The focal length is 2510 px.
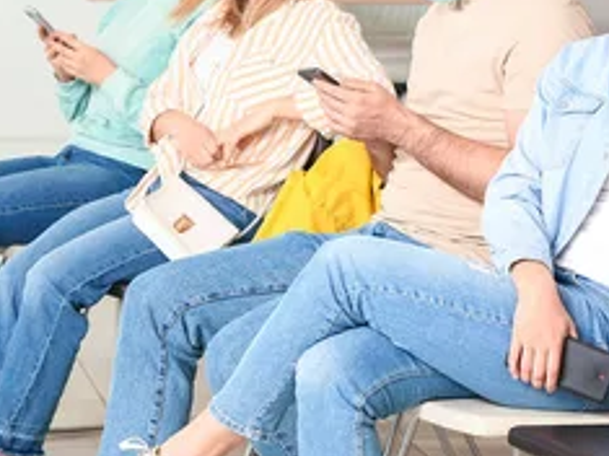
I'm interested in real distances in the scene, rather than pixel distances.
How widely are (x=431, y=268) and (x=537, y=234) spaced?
0.47ft

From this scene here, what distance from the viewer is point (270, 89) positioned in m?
4.04

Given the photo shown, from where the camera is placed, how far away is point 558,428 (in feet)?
10.3

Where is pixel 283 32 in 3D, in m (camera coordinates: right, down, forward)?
(-0.03, -0.32, 4.05)

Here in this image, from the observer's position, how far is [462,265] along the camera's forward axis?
3.28 meters

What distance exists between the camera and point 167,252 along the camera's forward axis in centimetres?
408

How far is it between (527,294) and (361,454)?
0.30 meters

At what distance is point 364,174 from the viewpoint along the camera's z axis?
386 centimetres

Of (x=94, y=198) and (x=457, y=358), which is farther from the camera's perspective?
(x=94, y=198)

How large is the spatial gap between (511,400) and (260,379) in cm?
35

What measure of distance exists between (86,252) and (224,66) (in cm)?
38

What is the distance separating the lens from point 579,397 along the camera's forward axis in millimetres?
3248

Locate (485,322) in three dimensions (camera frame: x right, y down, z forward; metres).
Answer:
(0.23, 0.12, 3.21)

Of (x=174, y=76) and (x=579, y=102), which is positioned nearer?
(x=579, y=102)

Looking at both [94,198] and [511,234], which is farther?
[94,198]

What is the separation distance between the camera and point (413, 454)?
15.8ft

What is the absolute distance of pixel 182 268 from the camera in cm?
375

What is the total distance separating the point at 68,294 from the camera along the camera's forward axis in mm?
4087

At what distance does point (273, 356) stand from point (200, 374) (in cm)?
234

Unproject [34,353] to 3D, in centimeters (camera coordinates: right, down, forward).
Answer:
(-44, 21, 408)

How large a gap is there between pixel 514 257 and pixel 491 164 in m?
0.31
